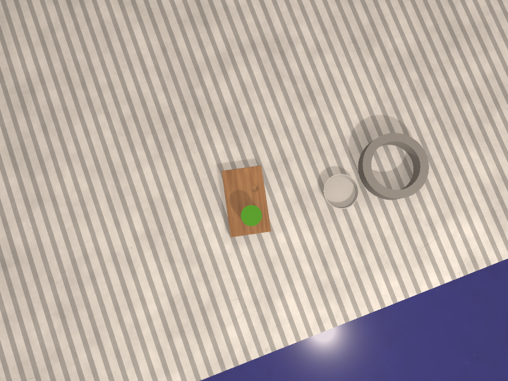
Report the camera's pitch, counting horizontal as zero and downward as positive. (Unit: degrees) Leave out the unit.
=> 84
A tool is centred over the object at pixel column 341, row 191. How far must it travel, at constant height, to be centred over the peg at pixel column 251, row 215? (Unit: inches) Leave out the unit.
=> 6
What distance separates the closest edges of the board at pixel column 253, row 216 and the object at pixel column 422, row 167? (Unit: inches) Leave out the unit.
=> 6
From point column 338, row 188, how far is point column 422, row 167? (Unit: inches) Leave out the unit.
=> 5
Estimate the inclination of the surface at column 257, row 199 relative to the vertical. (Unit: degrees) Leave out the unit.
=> 90
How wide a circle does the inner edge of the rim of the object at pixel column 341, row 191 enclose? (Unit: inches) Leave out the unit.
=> 2
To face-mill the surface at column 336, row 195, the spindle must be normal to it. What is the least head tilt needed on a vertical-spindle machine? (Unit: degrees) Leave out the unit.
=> 0
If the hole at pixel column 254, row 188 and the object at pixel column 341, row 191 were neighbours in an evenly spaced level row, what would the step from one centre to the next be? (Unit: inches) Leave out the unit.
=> 5
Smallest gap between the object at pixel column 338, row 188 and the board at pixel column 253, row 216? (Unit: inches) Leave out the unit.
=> 4
